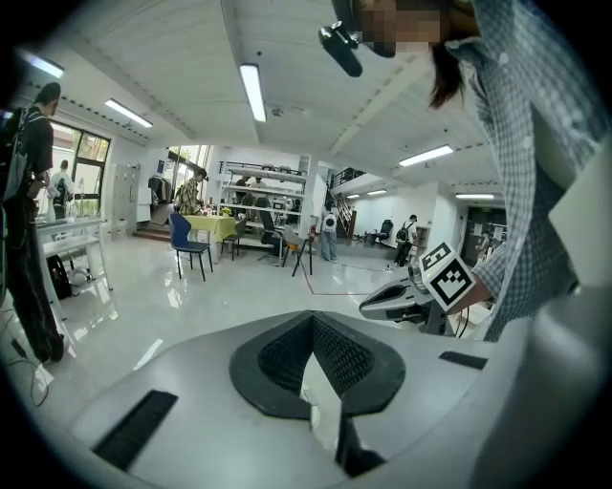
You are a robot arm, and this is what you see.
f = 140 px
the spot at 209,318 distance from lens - 1.0 meters.
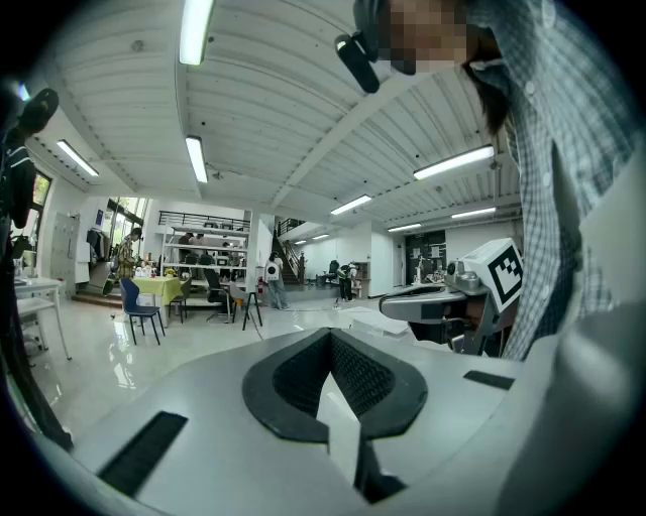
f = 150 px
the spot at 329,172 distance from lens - 2.7 meters.
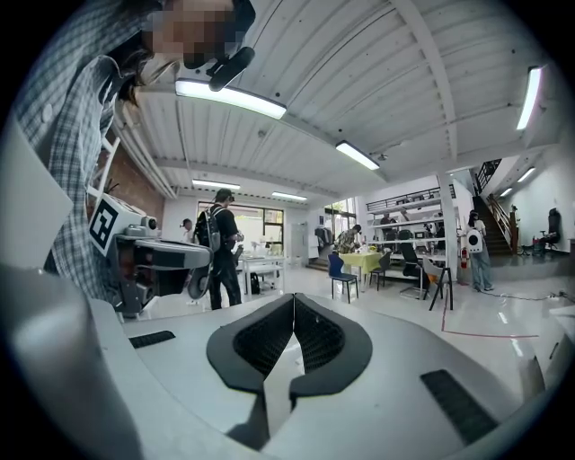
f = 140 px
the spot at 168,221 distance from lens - 3.6 meters.
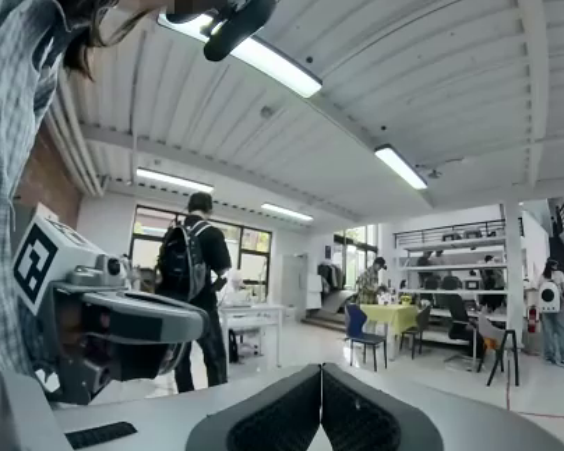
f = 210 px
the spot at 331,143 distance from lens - 2.7 meters.
